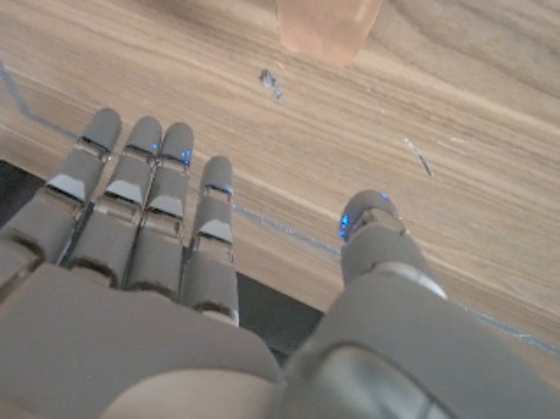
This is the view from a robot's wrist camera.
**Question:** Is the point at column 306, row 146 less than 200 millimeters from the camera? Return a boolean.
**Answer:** false

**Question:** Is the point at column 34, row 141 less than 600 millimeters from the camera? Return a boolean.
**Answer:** true

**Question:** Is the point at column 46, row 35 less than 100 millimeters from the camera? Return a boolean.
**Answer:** false

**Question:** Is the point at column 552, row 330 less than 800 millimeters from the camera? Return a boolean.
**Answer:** true

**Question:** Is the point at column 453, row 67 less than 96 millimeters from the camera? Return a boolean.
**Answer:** false

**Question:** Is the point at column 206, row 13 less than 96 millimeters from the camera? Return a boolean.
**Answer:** false

